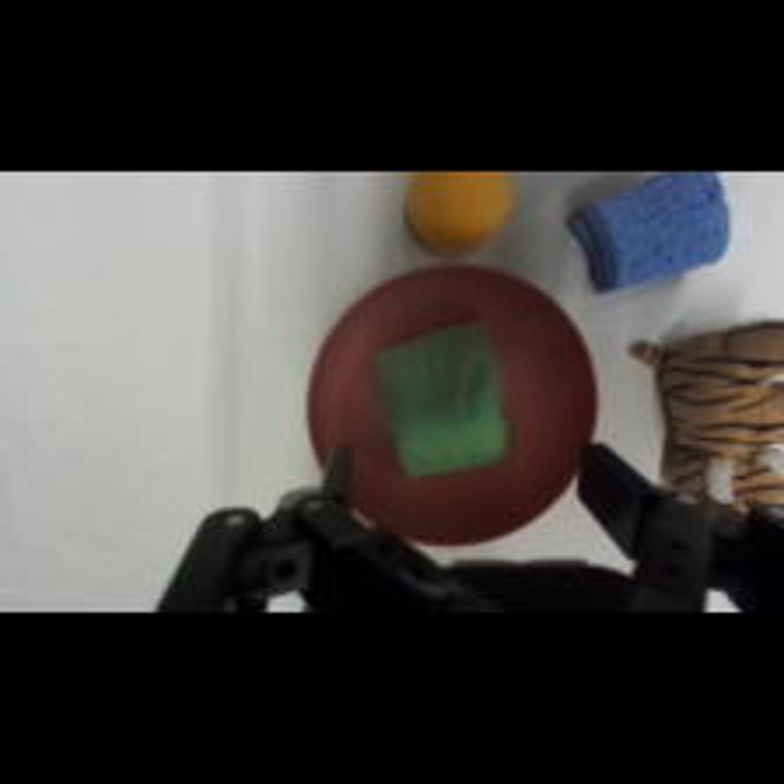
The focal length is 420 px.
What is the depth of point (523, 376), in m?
0.296
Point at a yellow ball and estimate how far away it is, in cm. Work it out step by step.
Position in the image: (453, 211)
Opposite edges: (411, 211), (505, 211)
Size in pixels = 505 - 411 = 94 px
Actual size ≈ 5.5 cm
Distance = focal length × actual size / size in pixels = 420 × 5.5 / 94 = 24.6 cm
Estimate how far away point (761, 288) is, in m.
0.299
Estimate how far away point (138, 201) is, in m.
0.297
